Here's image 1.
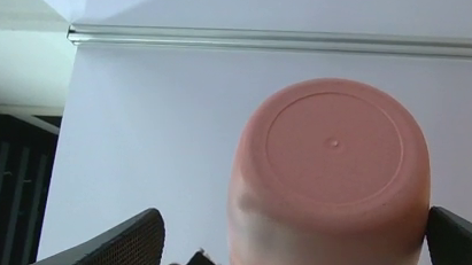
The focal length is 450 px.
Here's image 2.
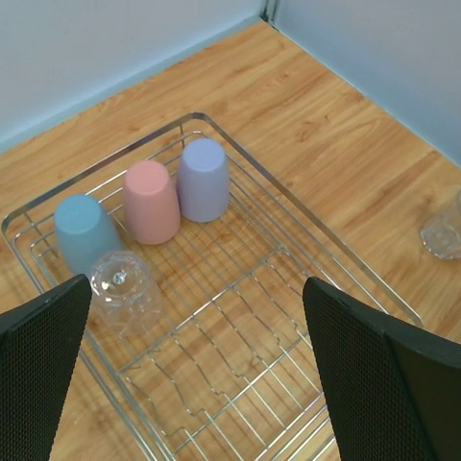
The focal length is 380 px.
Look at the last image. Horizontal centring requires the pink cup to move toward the right.
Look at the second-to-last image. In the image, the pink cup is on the right.
